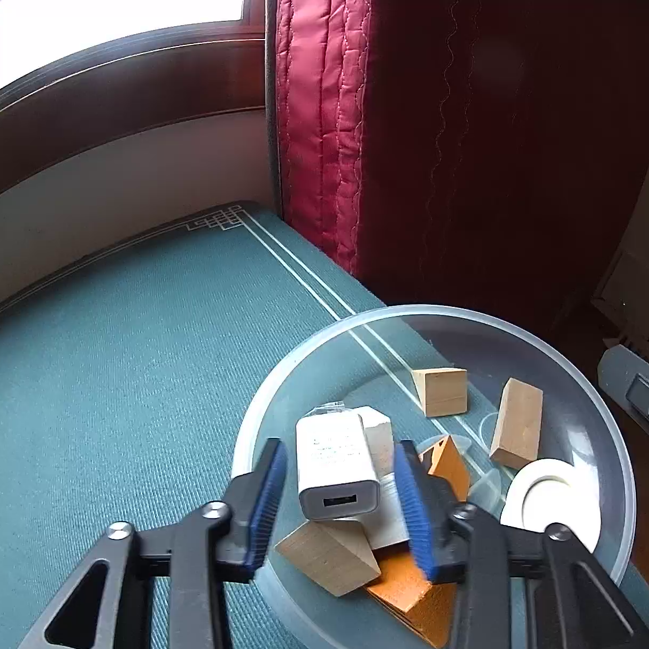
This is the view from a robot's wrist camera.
Input: To set a cup down right next to the small wooden cube seen at (442, 389), which side of the image should it go on, right or left? Answer in JSON.
Output: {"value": "right"}
Input: If a laser pointer held at the small wooden cube seen at (442, 389) put its dot on the longer wooden block seen at (332, 551), in which direction across the image was it shining, right or left? Answer in JSON.
Output: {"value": "left"}
Input: If a robot cleared objects in order of distance from the camera, nearest first, would the small wooden cube seen at (442, 389) be cleared before the white power adapter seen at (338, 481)? Answer in JSON.
Output: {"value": "no"}
Input: In standard image coordinates, where y grows downward, which of the small wooden cube seen at (442, 389) or the longer wooden block seen at (332, 551) has the larger y value? Answer in JSON.
Output: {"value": "the longer wooden block"}
Input: Treating the image as a 2D array with row 0 at the bottom, is the small wooden cube seen at (442, 389) in a lower-numbered row than the longer wooden block seen at (332, 551)? Answer in JSON.
Output: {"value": "no"}
Input: If someone said the small wooden cube seen at (442, 389) is farther from the camera than the white power adapter, would they be wrong or right? Answer in JSON.
Output: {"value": "right"}
